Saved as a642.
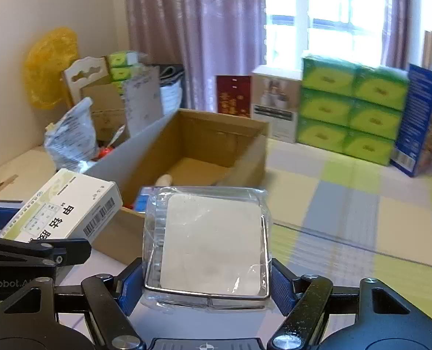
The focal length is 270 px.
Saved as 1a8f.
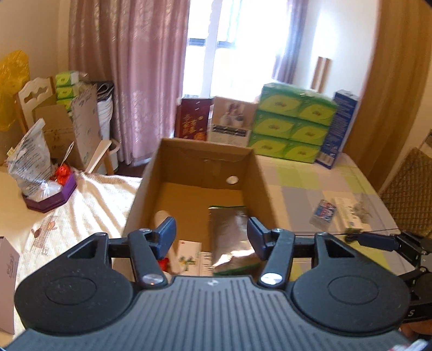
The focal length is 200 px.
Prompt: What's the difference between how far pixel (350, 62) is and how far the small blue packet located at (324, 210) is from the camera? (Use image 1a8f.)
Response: approx. 0.222 metres

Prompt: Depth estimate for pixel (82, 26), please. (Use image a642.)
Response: approx. 1.535 metres

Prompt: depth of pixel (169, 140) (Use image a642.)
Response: approx. 0.592 metres

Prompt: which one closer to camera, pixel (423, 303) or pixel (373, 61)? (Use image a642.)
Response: pixel (423, 303)

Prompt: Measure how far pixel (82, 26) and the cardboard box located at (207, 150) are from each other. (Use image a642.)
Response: approx. 1.612 metres

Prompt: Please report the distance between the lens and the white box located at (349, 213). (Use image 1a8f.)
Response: approx. 0.467 metres

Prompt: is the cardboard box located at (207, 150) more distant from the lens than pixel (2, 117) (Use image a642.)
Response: no

